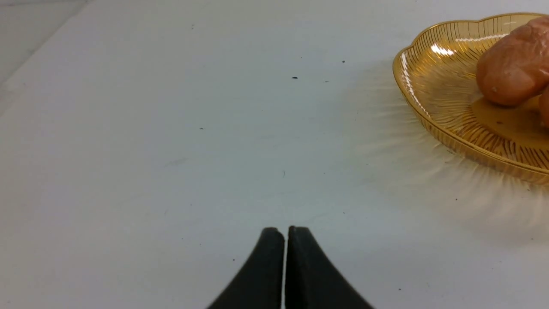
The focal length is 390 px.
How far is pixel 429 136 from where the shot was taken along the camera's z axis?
340 mm

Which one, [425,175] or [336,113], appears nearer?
[425,175]

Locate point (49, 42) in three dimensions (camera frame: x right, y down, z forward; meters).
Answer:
(-0.311, -0.161, 0.534)

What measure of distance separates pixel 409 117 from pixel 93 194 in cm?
28.4

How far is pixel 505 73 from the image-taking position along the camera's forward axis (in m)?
0.315

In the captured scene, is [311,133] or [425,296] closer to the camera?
[425,296]

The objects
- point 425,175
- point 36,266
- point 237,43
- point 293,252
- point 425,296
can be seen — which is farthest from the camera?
point 237,43

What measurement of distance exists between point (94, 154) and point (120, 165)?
3.3cm

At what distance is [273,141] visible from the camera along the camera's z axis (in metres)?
0.348

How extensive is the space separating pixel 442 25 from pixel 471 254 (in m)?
0.244

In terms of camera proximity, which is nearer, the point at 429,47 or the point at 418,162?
the point at 418,162

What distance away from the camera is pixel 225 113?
386mm

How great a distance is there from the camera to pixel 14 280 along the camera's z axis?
0.849 feet

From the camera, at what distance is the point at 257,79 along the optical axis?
1.410 feet

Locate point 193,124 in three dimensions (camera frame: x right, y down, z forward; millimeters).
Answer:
(-80, -34, 375)

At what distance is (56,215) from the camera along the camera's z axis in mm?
299

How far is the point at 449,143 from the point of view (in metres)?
0.291

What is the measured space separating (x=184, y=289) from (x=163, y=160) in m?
0.130

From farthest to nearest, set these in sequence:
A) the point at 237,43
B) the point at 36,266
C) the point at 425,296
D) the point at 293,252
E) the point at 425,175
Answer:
the point at 237,43, the point at 425,175, the point at 36,266, the point at 425,296, the point at 293,252

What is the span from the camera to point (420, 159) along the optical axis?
0.319 meters

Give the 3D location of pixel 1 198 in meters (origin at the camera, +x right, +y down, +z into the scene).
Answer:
(-0.224, 0.032, 0.317)

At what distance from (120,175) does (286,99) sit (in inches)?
6.91

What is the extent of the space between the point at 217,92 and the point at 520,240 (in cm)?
30.2
